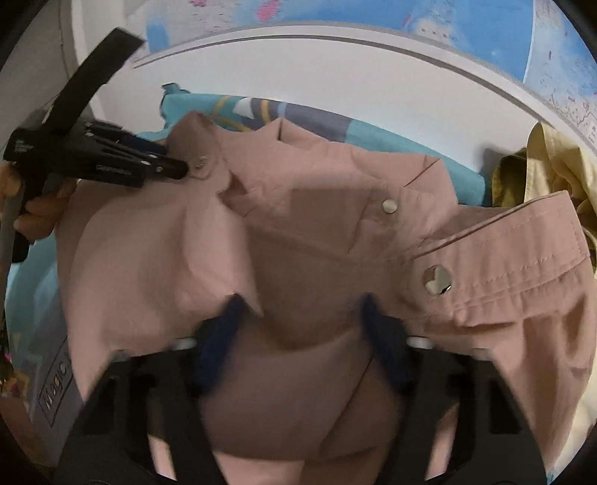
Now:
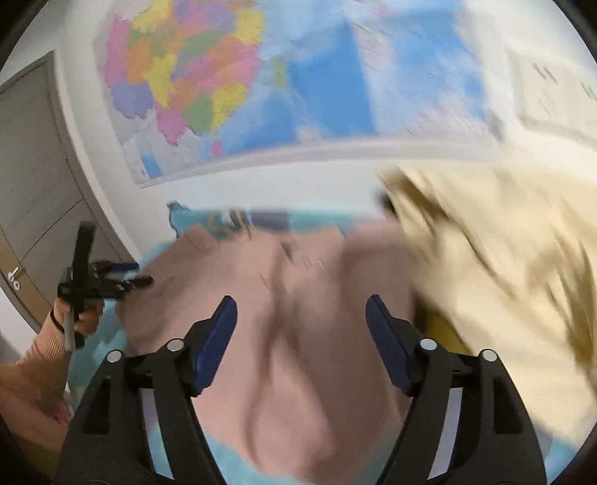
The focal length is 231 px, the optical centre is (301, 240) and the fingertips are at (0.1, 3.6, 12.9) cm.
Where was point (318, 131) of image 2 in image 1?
[449, 33]
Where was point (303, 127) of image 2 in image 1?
[430, 20]
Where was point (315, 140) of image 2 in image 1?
[440, 42]
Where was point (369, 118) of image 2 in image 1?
[524, 61]
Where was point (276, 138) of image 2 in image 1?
[377, 18]
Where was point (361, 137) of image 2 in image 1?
[503, 74]
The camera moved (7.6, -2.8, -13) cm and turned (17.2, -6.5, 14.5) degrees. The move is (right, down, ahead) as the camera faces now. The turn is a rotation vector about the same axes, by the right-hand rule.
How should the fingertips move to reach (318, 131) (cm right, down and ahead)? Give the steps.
In image 1: (449, 33)
Lens distortion: too large to triangulate
Depth ≈ 27.2 cm
Right of the camera ≈ 2.2 cm
Down from the camera ≈ -14.1 cm
Offset = (right, down, depth) - fingertips = (2.2, -14.1, 27.2) - (0.1, 3.6, 12.9) = (2.1, -17.7, 14.3) cm
Would closing now pinch that exact spot? no
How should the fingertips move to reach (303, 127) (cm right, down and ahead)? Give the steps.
In image 1: (430, 20)
Lens distortion: too large to triangulate
Depth ≈ 27.7 cm
Right of the camera ≈ 0.3 cm
Down from the camera ≈ -15.0 cm
Offset = (right, down, depth) - fingertips = (0.3, -15.0, 27.7) - (0.1, 3.6, 12.9) = (0.2, -18.6, 14.8) cm
Would closing now pinch that exact spot? no
